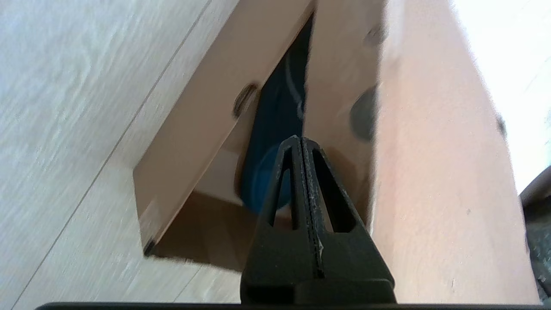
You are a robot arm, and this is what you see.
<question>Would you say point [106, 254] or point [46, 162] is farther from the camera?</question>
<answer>point [106, 254]</answer>
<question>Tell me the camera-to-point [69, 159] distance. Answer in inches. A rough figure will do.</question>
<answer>12 inches</answer>
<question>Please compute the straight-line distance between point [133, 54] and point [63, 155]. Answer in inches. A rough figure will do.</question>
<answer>5 inches</answer>
